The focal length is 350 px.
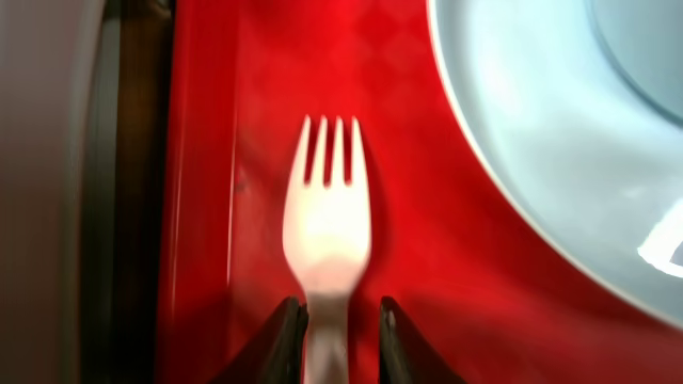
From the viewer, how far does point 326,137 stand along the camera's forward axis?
113 millimetres

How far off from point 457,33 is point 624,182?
0.066m

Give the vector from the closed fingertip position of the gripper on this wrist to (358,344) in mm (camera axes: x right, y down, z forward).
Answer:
(6, 13, 12)

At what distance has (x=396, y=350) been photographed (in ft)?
0.215

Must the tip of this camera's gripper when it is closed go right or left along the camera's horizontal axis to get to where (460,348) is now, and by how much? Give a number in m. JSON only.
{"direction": "right", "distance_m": 0.037}

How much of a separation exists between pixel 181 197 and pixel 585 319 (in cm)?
12.7

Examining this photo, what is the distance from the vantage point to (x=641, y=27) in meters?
0.100

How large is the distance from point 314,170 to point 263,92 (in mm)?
35

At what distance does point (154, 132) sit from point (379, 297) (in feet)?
0.314

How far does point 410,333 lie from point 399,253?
39 mm

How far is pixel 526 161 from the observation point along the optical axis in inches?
4.07

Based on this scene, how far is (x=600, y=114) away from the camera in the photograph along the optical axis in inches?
4.07

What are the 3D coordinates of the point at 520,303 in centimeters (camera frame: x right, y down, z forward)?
(5.4, 3.3, 10.4)

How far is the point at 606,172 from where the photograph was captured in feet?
0.332

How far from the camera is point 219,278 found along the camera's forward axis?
0.112 m

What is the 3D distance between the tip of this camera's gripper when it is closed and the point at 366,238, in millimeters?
23

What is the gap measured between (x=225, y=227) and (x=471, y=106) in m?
0.087

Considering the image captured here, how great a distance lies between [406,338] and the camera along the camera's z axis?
0.224 feet

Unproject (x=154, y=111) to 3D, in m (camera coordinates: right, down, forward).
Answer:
(-0.067, -0.029, 0.122)

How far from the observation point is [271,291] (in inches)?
4.39

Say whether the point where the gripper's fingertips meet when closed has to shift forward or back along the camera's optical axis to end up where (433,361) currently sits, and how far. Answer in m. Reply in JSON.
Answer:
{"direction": "back", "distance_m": 0.034}

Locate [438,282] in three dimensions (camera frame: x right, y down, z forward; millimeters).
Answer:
(29, 27, 107)
